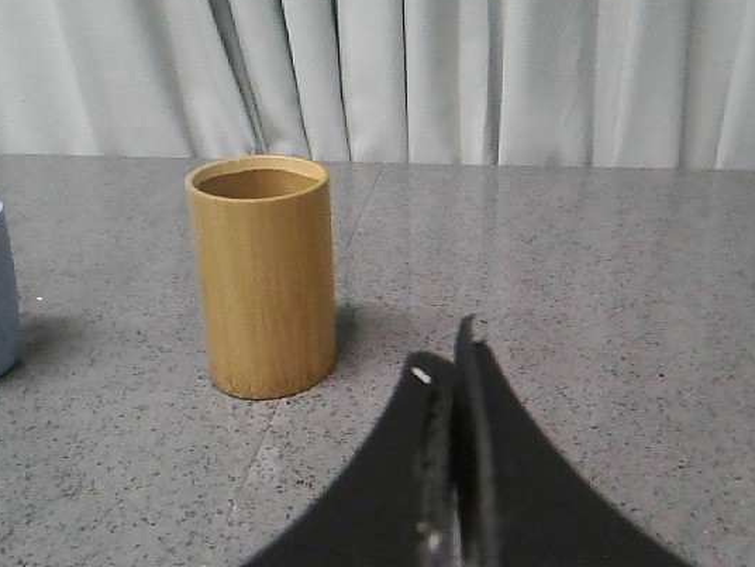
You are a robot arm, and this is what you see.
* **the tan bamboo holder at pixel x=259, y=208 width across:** 7.7 centimeters
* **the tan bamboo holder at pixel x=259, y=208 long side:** 15.1 centimeters
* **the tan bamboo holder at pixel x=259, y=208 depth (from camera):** 37.9 centimeters
